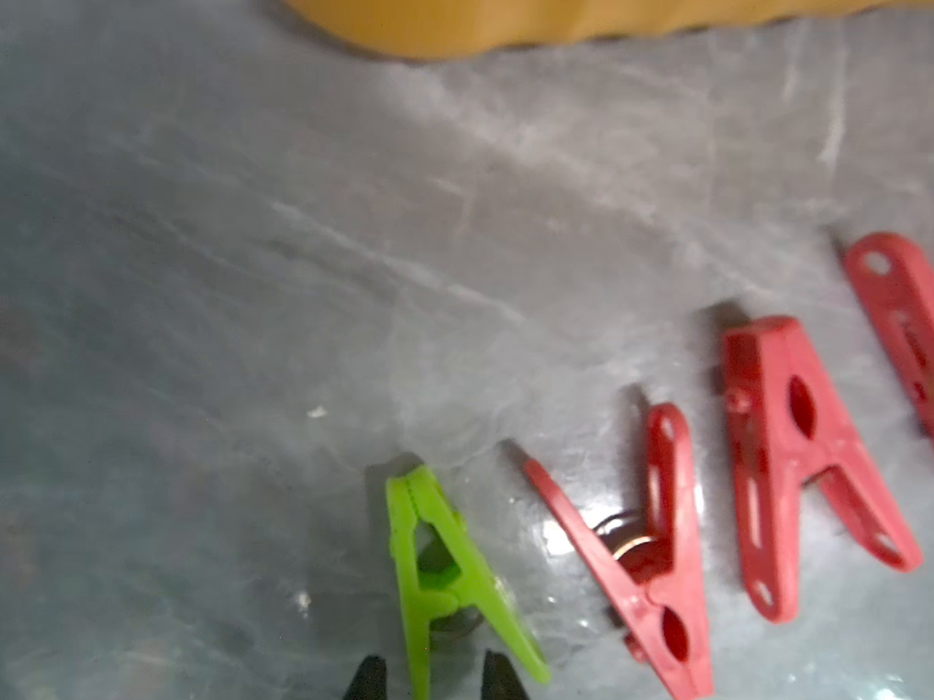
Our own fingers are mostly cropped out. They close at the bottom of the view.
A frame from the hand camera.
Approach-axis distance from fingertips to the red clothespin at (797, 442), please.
1.1 cm
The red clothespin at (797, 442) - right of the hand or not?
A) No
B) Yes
B
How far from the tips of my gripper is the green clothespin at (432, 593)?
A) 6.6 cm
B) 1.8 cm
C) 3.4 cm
B
